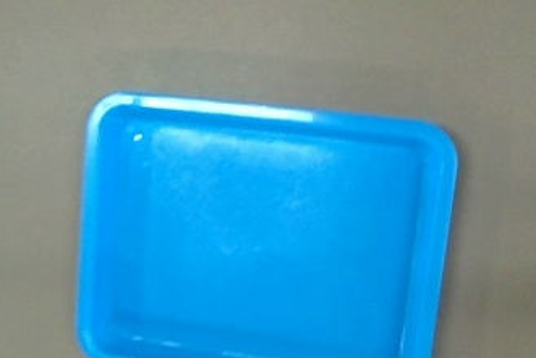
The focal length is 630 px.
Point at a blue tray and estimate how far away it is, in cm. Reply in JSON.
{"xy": [263, 243], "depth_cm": 58.8}
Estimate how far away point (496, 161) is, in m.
0.543
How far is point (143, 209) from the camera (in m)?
0.604
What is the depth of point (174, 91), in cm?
58.4
